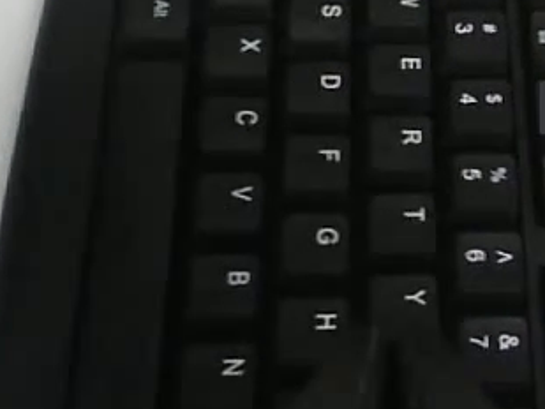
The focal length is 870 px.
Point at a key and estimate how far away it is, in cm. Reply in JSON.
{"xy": [224, 286], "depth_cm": 18.2}
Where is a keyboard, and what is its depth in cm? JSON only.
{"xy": [330, 96], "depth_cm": 20.0}
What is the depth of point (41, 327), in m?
0.180
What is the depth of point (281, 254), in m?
0.185
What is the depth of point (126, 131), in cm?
19.5
